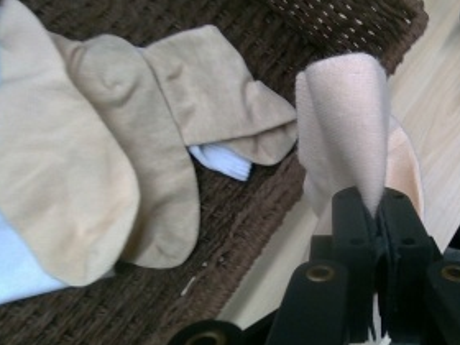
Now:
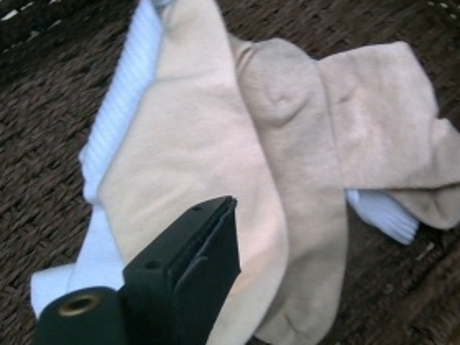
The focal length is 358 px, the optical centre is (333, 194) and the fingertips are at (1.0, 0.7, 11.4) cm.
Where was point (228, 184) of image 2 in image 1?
[83, 154]
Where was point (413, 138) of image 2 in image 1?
[228, 100]
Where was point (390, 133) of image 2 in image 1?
[212, 99]
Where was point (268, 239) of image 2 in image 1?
[124, 191]
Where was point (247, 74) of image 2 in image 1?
[82, 68]
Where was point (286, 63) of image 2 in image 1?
[114, 55]
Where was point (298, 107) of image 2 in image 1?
[130, 89]
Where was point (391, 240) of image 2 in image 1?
[233, 179]
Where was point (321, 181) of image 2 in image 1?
[165, 143]
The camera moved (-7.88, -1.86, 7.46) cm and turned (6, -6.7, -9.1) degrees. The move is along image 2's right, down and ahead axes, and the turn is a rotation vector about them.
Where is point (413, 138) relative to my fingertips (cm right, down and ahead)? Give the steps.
In image 1: (228, 100)
Lens distortion: small
Without the rotation = (228, 100) rotated by (-6, 6.7, 9.1) degrees = (286, 129)
Shift in x = 286 - 413 = -127 px
Pixels from centre = 286 - 333 = -47 px
Depth = (focal length × move right - pixels from centre × move ahead) / shift = (358 × (-7.88) - (-47) × 7.46) / (-127) = (-2821.04 - (-350.62)) / (-127) = -2470.42 / (-127) = 19.5 cm
Right of the camera = (x - centre x) × depth / focal length = (413 - 333) × 19.5 / 358 = 4.4 cm
Down from the camera = (y - centre y) × depth / focal length = (138 - 194) × 19.5 / 358 = -3.1 cm
Offset = (right, down, depth) - fingertips = (4.4, -3.1, 19.5) - (1.0, 0.7, 11.4) = (3.4, -3.8, 8.1) cm
Between the fingers? no
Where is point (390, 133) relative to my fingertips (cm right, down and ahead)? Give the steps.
In image 1: (212, 99)
Lens distortion: small
Without the rotation = (212, 99) rotated by (-6, 6.7, 9.1) degrees = (272, 127)
Shift in x = 272 - 390 = -118 px
Pixels from centre = 272 - 333 = -61 px
Depth = (focal length × move right - pixels from centre × move ahead) / shift = (358 × (-7.88) - (-61) × 7.46) / (-118) = (-2821.04 - (-455.06)) / (-118) = -2365.98 / (-118) = 20.1 cm
Right of the camera = (x - centre x) × depth / focal length = (390 - 333) × 20.1 / 358 = 3.2 cm
Down from the camera = (y - centre y) × depth / focal length = (133 - 194) × 20.1 / 358 = -3.4 cm
Offset = (right, down, depth) - fingertips = (3.2, -3.4, 20.1) - (1.0, 0.7, 11.4) = (2.2, -4.1, 8.7) cm
Between the fingers? no
